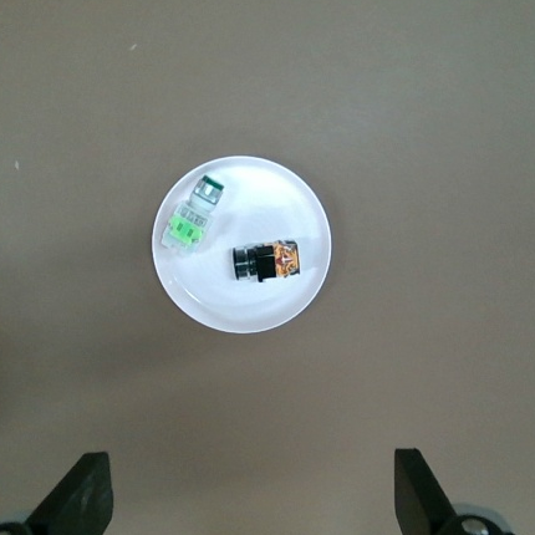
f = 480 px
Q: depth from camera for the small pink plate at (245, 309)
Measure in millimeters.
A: About 525 millimeters.
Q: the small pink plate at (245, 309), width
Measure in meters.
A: Best guess: 0.185 meters.
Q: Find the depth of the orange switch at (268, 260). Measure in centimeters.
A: I'd say 49.0 centimeters.
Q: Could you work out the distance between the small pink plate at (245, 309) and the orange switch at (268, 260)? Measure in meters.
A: It's about 0.067 meters.
